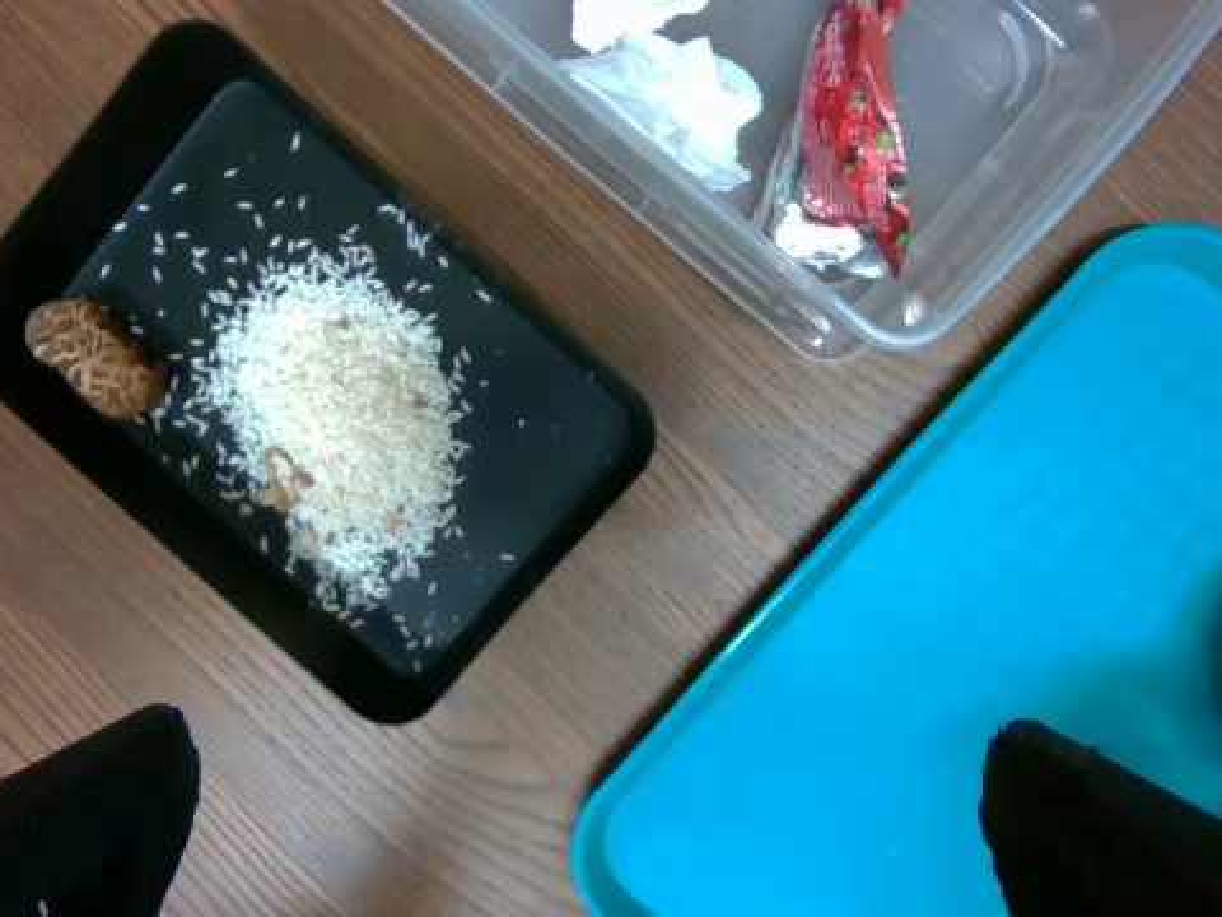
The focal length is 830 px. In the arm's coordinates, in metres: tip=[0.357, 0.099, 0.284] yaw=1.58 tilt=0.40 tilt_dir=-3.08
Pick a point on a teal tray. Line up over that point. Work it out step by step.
Teal tray: at (1159, 462)
Going straight down, the gripper lands at: (607, 498)
Error right in the picture ≈ 0.250 m
Error up in the picture ≈ 0.019 m
Picture right, in the arm's axes = (cos(yaw), sin(yaw)) = (cos(1.58), sin(1.58)) = (-0.009, 1.000)
Picture up, in the arm's axes = (-sin(yaw), cos(yaw)) = (-1.000, -0.009)
Move = error right · picture right + error up · picture up = 0.250 · (-0.009, 1.000) + 0.019 · (-1.000, -0.009) = (-0.021, 0.250) m
Goal = tip + move = (0.357, 0.099) + (-0.021, 0.250) = (0.336, 0.349) m
Length of the move = √((-0.021)² + 0.250²) = 0.251 m
Lined up already (within 0.02 m)? 0.251 ≥ 0.02, so no
